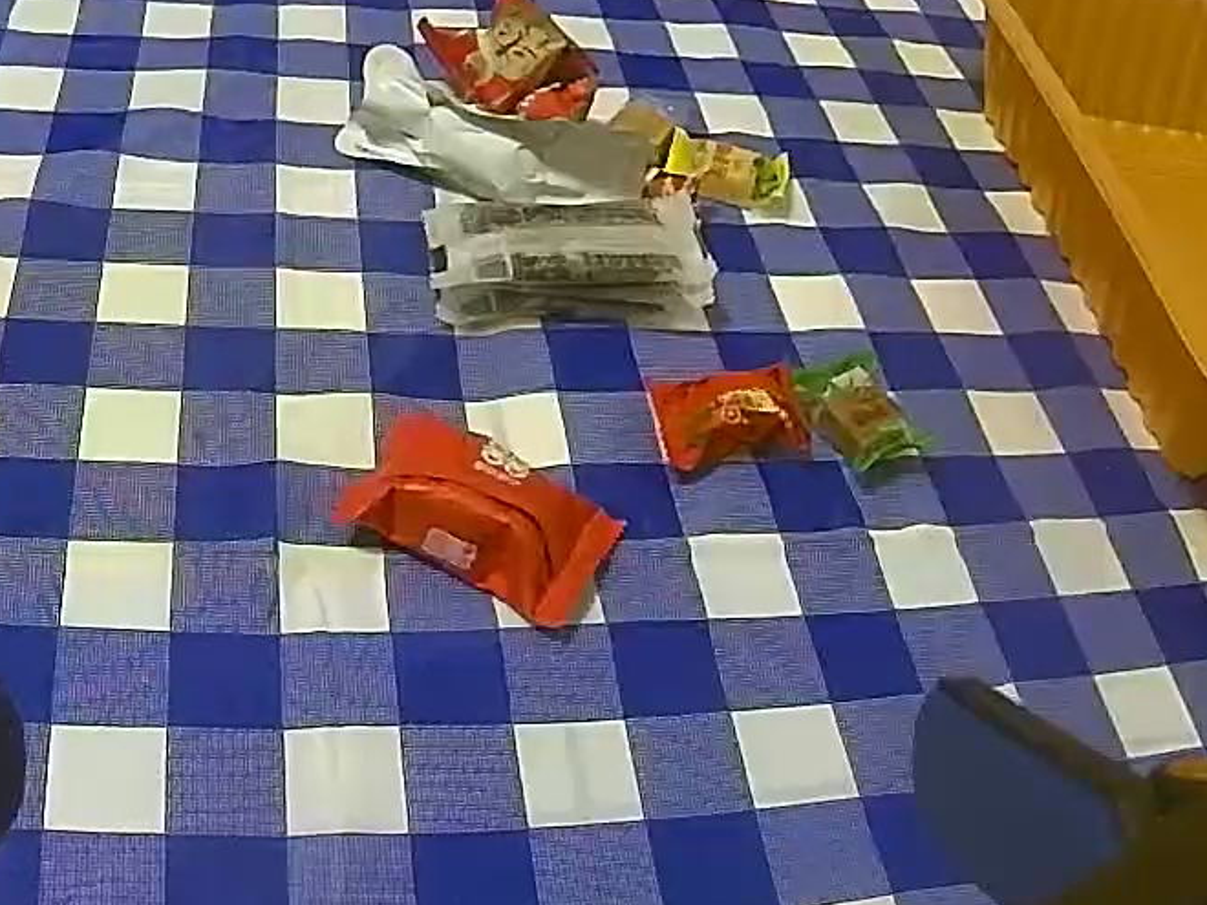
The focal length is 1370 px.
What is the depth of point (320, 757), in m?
0.30
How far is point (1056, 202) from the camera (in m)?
0.48
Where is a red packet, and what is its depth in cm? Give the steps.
Pixel: (481, 518)
Edges: (375, 468), (596, 573)
Apparent size = √((596 - 375)² + (573 - 468)²) = 245 px
True size ≈ 6.4 cm
Depth = focal length · true size / apparent size = 1370 · 6.4 / 245 = 35.8 cm
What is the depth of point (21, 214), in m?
0.43
